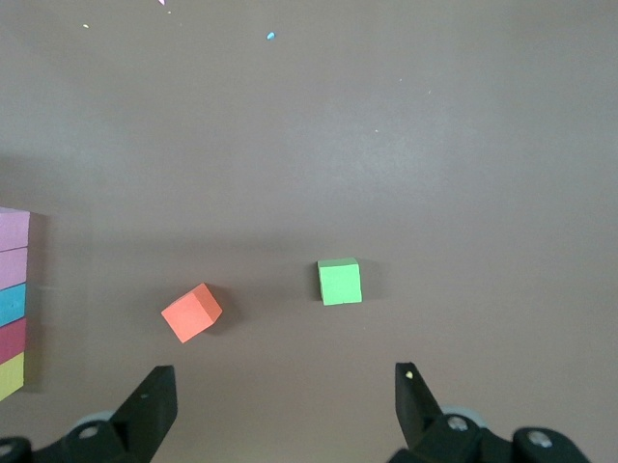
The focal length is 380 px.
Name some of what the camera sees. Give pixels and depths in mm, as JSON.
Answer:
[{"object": "green cube", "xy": [338, 282], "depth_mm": 562}, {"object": "tilted orange-red cube", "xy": [191, 311], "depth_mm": 576}]

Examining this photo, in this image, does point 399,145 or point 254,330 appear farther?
point 254,330

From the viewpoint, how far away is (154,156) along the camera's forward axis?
0.601 meters

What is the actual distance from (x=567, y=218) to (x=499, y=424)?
14.75 inches

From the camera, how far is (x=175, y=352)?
2.101 ft

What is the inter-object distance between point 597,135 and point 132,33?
751mm

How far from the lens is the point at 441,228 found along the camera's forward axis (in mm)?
610

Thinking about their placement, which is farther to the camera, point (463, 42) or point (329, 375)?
point (329, 375)

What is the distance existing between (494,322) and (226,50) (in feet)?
2.048

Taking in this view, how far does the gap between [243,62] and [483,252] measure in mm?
492

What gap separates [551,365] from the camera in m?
0.636

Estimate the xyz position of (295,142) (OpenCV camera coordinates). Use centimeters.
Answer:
(-2.5, -14.5, 59.6)

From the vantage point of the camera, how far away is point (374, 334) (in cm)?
63.3

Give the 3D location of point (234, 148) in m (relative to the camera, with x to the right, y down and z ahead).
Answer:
(-0.124, -0.136, 0.598)

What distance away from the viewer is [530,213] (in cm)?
60.6

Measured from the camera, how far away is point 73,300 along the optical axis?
2.072 feet

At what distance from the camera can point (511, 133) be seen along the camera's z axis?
23.25 inches
